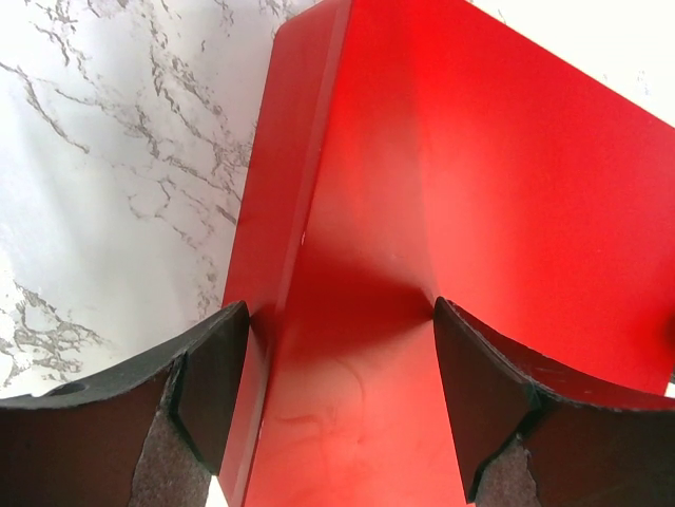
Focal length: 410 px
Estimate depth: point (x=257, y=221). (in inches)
6.2 inches.
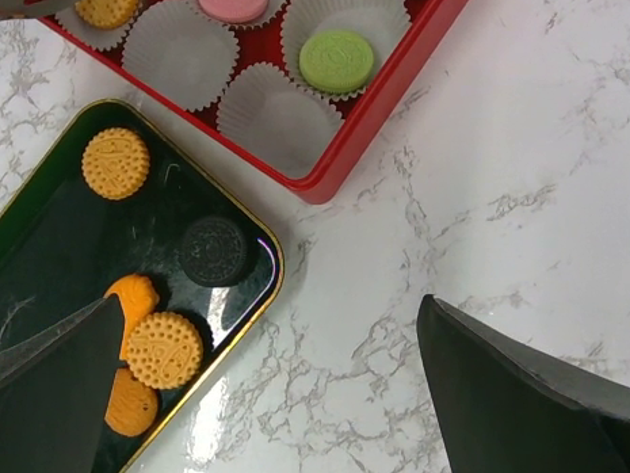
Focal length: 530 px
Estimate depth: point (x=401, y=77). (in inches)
11.7 inches.
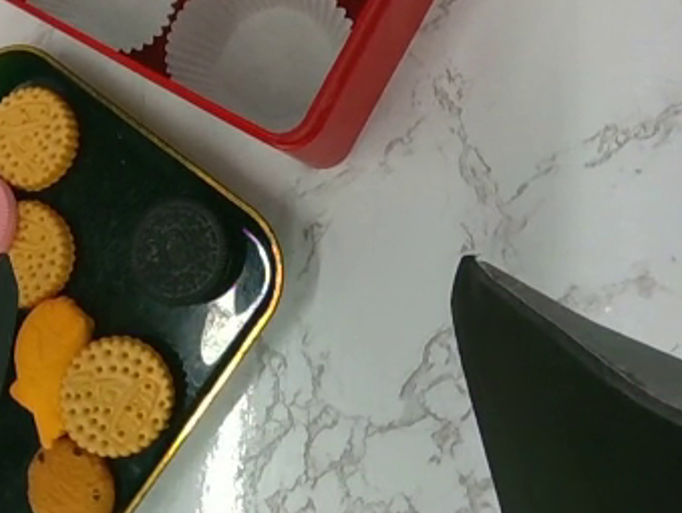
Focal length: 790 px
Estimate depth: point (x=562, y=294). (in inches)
12.1 inches.
